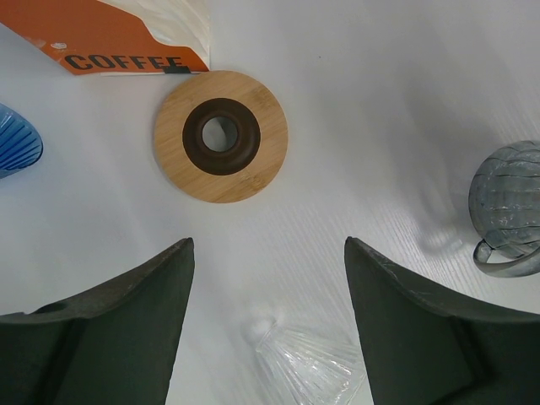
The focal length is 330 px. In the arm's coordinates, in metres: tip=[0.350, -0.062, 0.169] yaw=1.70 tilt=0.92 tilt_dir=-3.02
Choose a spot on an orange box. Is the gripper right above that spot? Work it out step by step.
Orange box: at (89, 35)
Where the gripper would land: (270, 230)
Gap right in the image ≈ -0.131 m
Gap up in the image ≈ 0.146 m
Image right, in the arm's axes = (cos(yaw), sin(yaw)) = (cos(1.70), sin(1.70)) = (-0.129, 0.992)
Image up, in the arm's axes = (-sin(yaw), cos(yaw)) = (-0.992, -0.129)
Move = gap right × image right + gap up × image up = -0.131 × (-0.129, 0.992) + 0.146 × (-0.992, -0.129) = (-0.128, -0.149) m
Target = tip + move = (0.350, -0.062) + (-0.128, -0.149) = (0.222, -0.211) m
Length of the move = √((-0.128)² + (-0.149)²) = 0.196 m
Lined up (within 0.02 m)? 0.196 ≥ 0.02, so no
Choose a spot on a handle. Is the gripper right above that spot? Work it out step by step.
Handle: at (524, 266)
Where the gripper would land: (270, 230)
Gap right in the image ≈ 0.184 m
Gap up in the image ≈ -0.024 m
Image right, in the arm's axes = (cos(yaw), sin(yaw)) = (cos(1.70), sin(1.70)) = (-0.129, 0.992)
Image up, in the arm's axes = (-sin(yaw), cos(yaw)) = (-0.992, -0.129)
Move = gap right × image right + gap up × image up = 0.184 × (-0.129, 0.992) + (-0.024) × (-0.992, -0.129) = (0.000, 0.186) m
Target = tip + move = (0.350, -0.062) + (0.000, 0.186) = (0.350, 0.124) m
Length of the move = √(0.000² + 0.186²) = 0.186 m
Lined up (within 0.02 m)? 0.186 ≥ 0.02, so no
